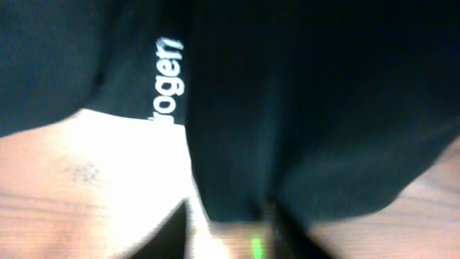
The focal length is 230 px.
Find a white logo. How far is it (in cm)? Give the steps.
Pixel: (168, 67)
Edges: (155, 79), (183, 82)
Size in pixels = sqrt((183 - 155)^2 + (82 - 79)^2) = 28 px
Physical size ≈ 1.2 cm
Depth = focal length * physical size / size in pixels = 230 * 1.2 / 28 = 9.9 cm
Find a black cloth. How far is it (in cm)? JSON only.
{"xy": [318, 101], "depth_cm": 11.8}
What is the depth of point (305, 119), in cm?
12.3
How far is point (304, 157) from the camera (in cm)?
13.7
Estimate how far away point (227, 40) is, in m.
0.096
